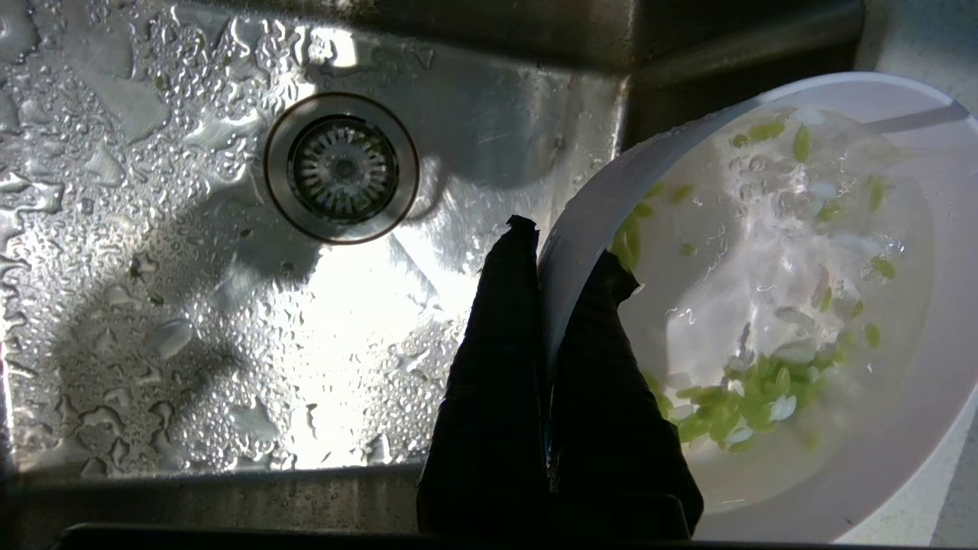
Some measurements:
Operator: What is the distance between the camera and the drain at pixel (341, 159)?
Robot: 40cm
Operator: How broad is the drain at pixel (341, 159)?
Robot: 12cm
